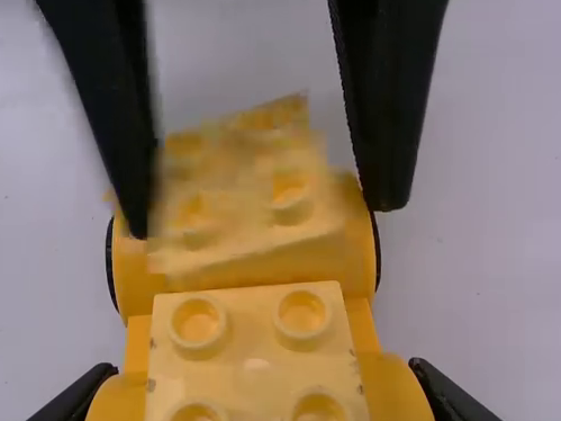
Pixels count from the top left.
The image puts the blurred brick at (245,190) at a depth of 0.081 m.
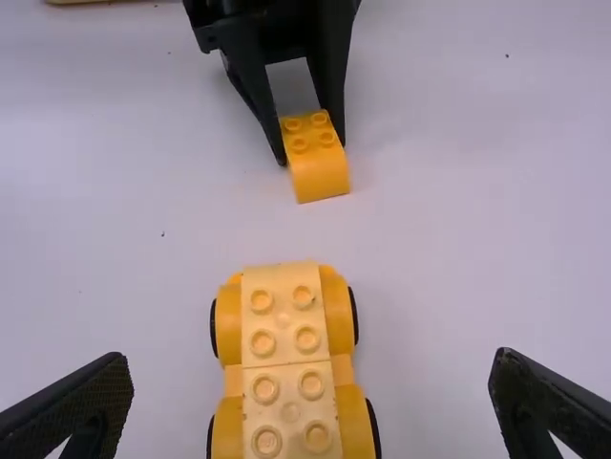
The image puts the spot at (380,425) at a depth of 0.157 m.
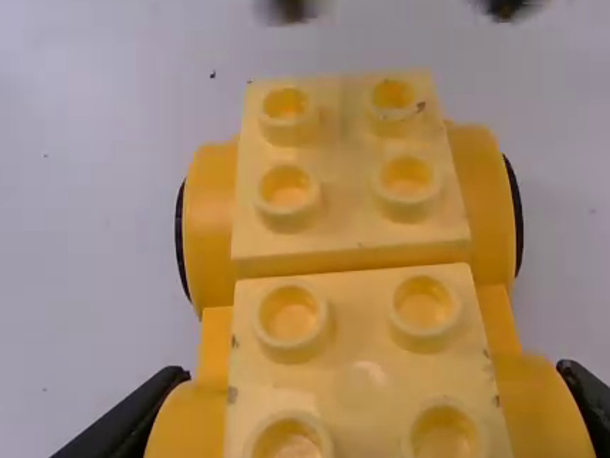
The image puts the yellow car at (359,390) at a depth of 0.065 m.
